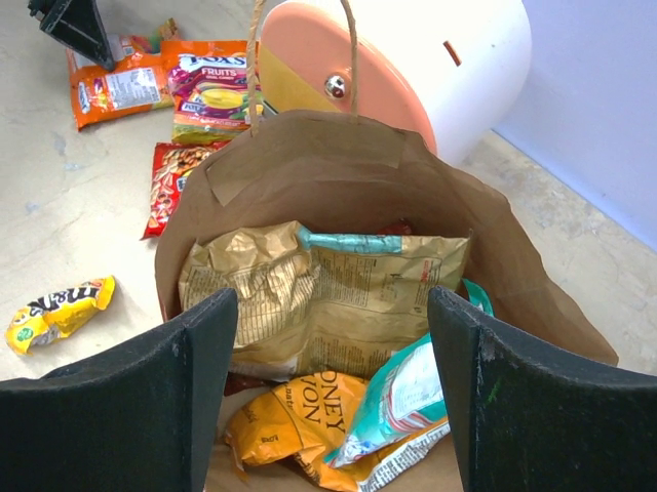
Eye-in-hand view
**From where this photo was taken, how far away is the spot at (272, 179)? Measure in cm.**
That's 31.5 centimetres.

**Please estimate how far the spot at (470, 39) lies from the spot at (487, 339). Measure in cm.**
The distance is about 32.2 centimetres.

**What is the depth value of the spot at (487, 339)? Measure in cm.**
Roughly 9.4 centimetres.

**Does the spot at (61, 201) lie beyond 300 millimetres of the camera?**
Yes

